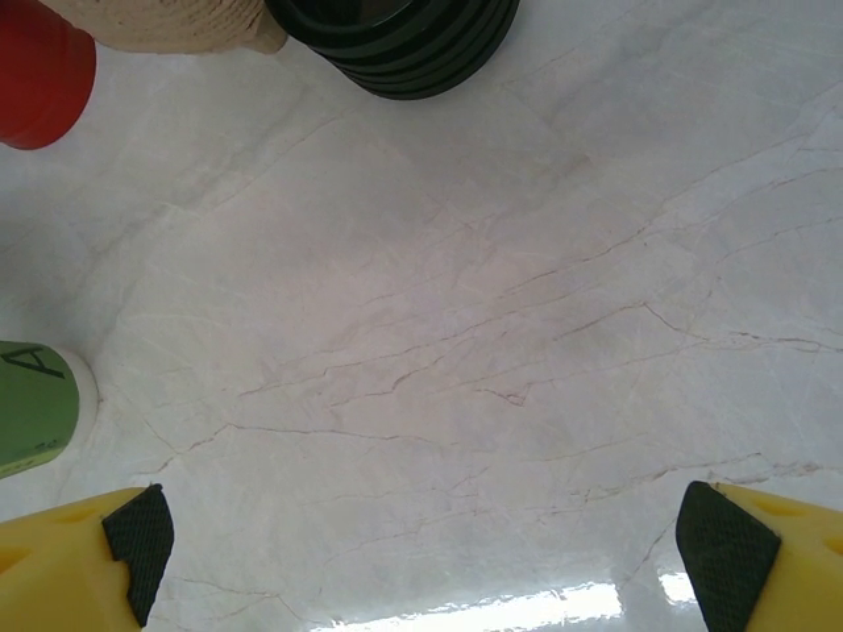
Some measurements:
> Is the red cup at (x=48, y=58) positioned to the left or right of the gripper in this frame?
left
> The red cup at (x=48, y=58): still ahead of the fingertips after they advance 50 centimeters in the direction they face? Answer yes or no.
no
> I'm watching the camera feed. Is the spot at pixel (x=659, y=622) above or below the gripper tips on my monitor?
below
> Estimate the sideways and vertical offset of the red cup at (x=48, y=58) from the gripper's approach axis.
left by 19.4 centimeters, up by 7.6 centimeters
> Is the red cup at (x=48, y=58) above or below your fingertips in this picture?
above
